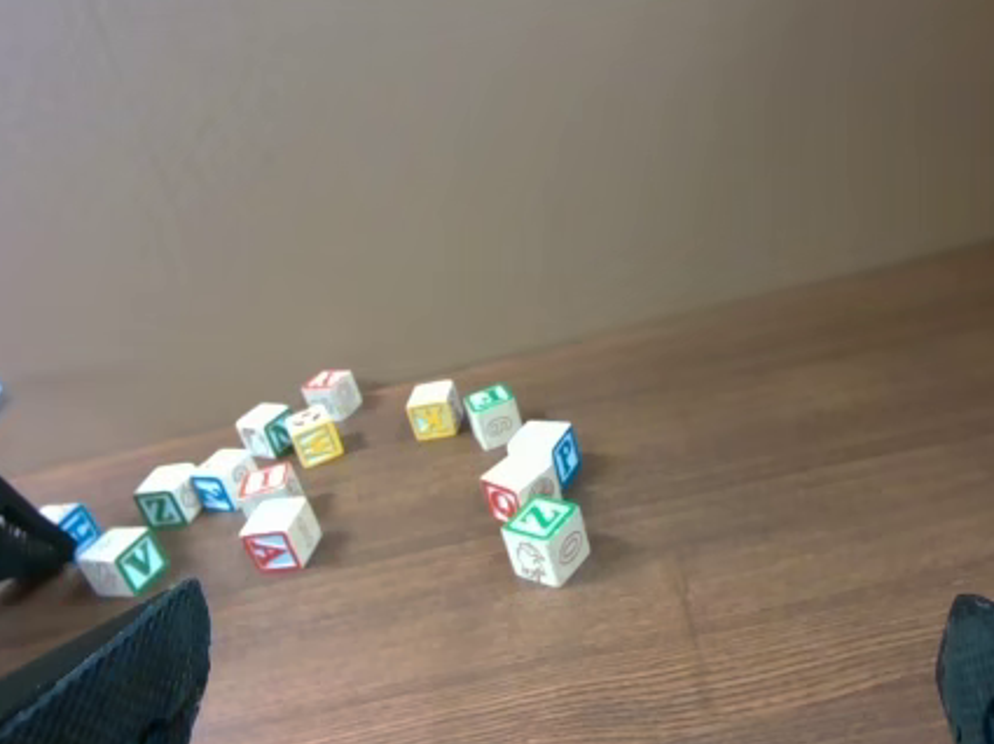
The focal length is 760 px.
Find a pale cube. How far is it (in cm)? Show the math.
Pixel: (548, 548)
Opposite edges: (516, 573), (579, 510)
Size in pixels = √((579 - 516)² + (573 - 510)²) = 89 px
Physical size ≈ 4.7 cm
Depth = focal length · physical size / size in pixels = 760 · 4.7 / 89 = 40.1 cm
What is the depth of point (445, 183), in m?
0.58
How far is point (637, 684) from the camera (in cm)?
31.6
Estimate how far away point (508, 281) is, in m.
0.62
